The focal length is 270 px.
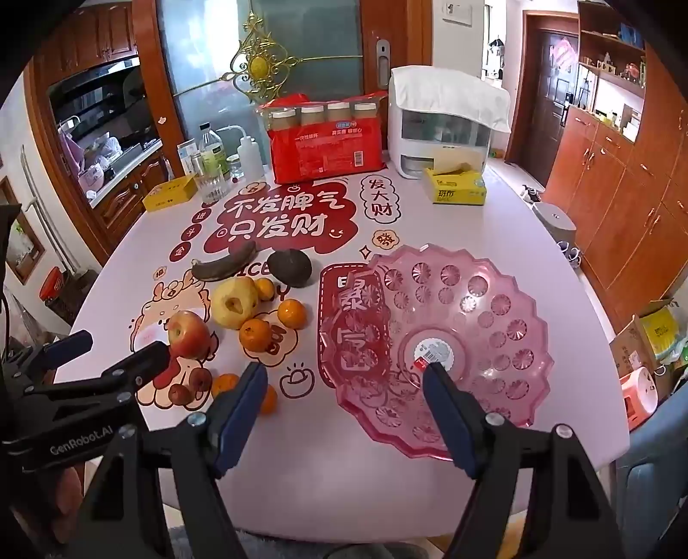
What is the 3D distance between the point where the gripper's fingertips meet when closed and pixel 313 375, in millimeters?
202

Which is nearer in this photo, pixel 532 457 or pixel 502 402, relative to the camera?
pixel 532 457

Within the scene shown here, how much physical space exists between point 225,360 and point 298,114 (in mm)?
549

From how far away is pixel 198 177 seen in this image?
0.558 meters

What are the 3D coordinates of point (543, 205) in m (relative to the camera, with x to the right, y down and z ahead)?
(1.144, -0.522, 1.126)

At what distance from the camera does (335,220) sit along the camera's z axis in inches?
20.16

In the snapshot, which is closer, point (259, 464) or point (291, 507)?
point (291, 507)

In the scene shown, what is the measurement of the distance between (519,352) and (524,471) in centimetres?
15.7

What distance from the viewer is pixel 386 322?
1.119 feet

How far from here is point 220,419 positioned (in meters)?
0.075

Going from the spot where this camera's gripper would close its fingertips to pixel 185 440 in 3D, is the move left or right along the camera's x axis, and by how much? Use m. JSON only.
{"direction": "left", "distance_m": 0.051}

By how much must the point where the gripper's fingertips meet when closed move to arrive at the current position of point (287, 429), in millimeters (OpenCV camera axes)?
(-68, 119, 144)

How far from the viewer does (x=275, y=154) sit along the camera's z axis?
1.828 ft

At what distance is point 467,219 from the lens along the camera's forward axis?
1.648ft

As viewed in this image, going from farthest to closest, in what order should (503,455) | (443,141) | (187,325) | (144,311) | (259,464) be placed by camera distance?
(443,141)
(144,311)
(187,325)
(259,464)
(503,455)

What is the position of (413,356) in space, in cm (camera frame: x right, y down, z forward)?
(8.7, 7.7, 32.2)

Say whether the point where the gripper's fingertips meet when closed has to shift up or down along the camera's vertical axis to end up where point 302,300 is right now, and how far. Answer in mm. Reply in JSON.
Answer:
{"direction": "up", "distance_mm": 30}

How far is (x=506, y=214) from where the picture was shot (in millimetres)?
517

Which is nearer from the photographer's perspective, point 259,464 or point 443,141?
point 259,464

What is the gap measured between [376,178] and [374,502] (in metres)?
0.661

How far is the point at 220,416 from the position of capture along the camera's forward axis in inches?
3.00

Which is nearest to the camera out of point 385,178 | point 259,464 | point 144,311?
point 259,464

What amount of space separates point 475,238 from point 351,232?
24.5 cm

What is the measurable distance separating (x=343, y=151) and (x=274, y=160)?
17.3 centimetres

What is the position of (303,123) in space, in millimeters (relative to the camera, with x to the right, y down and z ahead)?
(-97, -408, 520)

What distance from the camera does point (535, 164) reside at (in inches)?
83.56

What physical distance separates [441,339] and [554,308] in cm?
23.8
